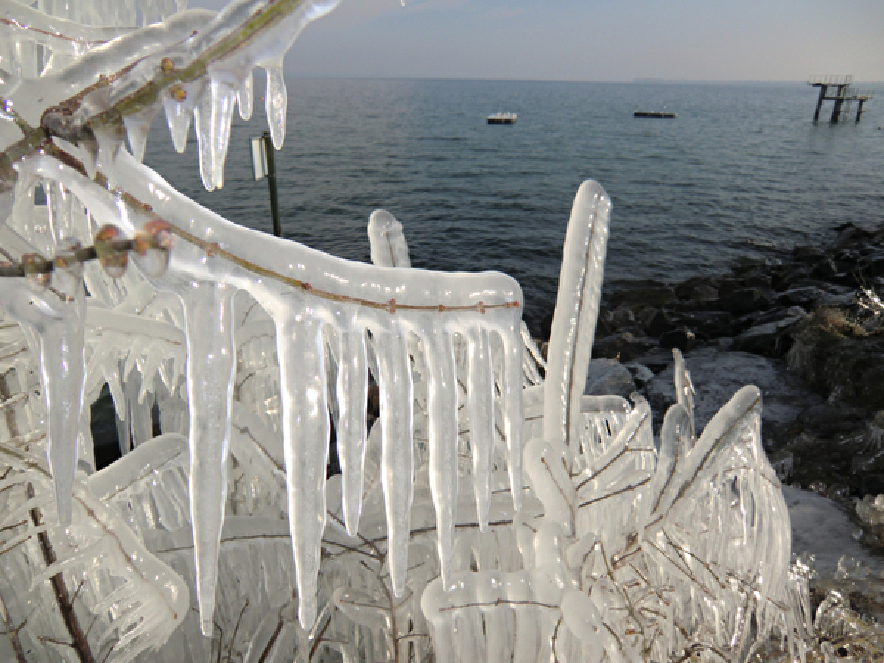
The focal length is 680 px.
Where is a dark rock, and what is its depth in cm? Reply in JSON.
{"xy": [730, 382], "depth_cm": 432.0}
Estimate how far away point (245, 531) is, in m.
1.42
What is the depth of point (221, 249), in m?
0.94
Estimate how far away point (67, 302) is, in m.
0.94
